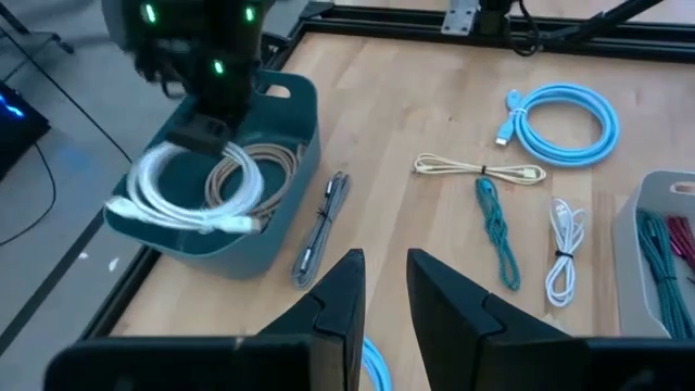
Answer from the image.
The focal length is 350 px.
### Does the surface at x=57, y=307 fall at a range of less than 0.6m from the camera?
nope

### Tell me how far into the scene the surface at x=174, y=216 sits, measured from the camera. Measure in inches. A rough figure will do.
14in

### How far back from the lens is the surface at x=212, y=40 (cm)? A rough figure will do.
32cm

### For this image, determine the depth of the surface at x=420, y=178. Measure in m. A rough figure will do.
0.50m

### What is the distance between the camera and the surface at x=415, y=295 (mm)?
94mm

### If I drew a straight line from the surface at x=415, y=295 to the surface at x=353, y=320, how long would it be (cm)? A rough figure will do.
3cm

